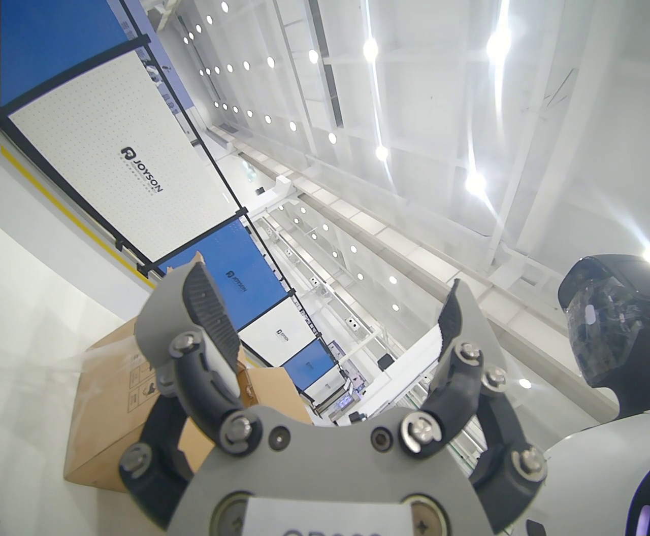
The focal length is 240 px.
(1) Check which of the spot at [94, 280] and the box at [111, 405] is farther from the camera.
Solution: The spot at [94, 280].
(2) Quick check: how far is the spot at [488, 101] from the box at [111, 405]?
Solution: Around 6.11 meters.
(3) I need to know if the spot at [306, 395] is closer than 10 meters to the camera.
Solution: Yes.
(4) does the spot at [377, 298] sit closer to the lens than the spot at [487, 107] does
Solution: No.
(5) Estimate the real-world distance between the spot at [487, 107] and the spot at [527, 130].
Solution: Around 0.89 meters.
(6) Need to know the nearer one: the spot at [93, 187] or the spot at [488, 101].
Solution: The spot at [93, 187].
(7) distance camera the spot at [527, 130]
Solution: Around 4.00 meters.
